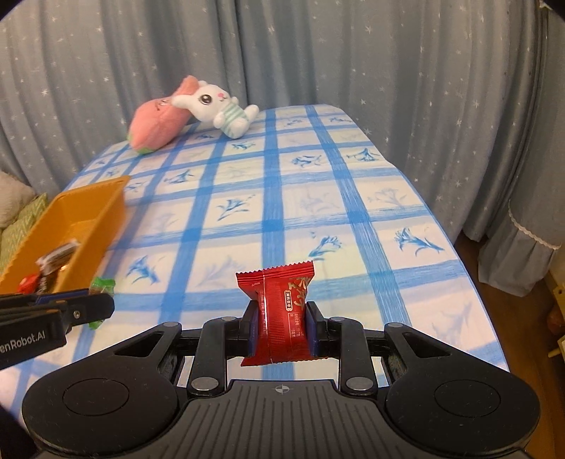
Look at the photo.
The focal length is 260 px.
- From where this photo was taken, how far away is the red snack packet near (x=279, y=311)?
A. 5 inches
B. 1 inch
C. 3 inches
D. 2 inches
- A.
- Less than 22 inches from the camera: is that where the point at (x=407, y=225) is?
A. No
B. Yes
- B.
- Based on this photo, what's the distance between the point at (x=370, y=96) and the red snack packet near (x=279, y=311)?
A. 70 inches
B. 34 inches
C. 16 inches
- B.
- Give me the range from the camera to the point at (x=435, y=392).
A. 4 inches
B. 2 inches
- B.
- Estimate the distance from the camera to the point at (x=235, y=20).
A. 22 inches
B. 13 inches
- A.
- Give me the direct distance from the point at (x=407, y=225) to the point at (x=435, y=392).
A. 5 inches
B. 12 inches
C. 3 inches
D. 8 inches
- B.
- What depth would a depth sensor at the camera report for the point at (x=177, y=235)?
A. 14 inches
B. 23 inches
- A.
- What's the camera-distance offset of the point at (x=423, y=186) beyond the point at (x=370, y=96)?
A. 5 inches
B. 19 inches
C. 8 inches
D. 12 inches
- D.
